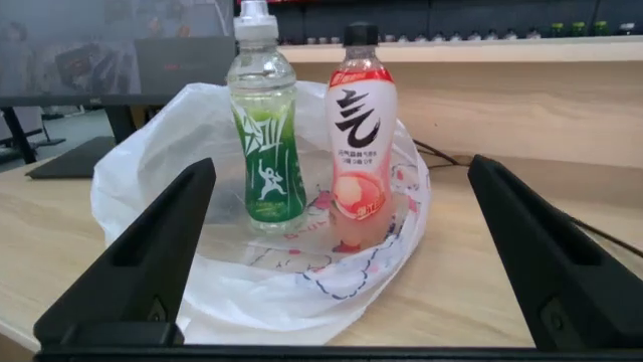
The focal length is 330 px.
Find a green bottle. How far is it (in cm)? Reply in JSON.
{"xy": [265, 150], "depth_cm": 33.1}
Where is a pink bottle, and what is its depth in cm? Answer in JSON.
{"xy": [359, 150], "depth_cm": 29.4}
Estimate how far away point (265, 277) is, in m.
0.299
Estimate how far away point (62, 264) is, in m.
0.350
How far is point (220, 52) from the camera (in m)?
0.523
